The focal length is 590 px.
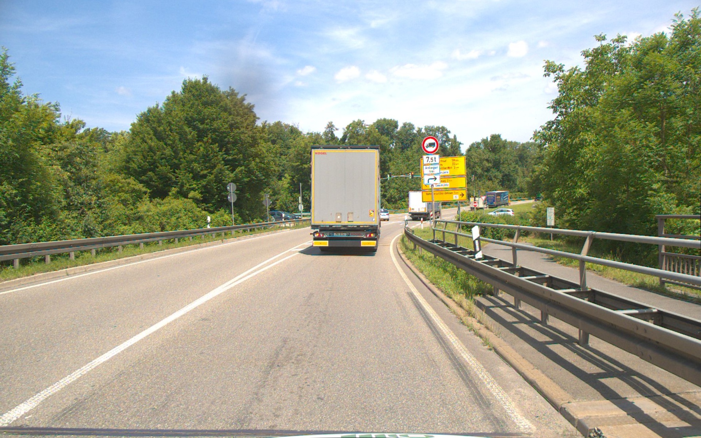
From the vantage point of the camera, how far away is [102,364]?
19.5ft

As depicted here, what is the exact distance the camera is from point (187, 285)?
12611mm

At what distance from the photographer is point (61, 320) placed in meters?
8.26

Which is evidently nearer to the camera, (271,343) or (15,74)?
(271,343)

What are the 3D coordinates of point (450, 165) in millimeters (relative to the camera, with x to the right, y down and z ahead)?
(6319, -3193, 39428)

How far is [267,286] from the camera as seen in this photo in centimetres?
1266

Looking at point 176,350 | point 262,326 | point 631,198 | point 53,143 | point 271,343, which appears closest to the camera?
point 176,350

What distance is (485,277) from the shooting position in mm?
9764

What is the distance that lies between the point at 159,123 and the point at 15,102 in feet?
77.5

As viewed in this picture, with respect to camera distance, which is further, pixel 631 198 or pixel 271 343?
pixel 631 198

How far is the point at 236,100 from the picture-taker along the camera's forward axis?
4631 cm

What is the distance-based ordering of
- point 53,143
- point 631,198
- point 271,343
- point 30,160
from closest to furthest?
1. point 271,343
2. point 631,198
3. point 30,160
4. point 53,143

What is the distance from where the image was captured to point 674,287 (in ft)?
32.0

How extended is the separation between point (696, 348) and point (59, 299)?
10.0 meters

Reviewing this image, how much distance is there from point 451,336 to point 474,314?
1325 mm

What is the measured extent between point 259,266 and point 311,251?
7.13m

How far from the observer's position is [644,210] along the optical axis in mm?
15754

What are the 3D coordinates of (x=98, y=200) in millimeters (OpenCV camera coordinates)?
(-10316, -548, 23534)

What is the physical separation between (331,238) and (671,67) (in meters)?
12.9

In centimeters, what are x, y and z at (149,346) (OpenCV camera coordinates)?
(-238, 144, 676)

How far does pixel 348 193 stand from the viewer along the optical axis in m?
21.6

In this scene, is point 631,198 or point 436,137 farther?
point 436,137

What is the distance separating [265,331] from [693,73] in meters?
12.3
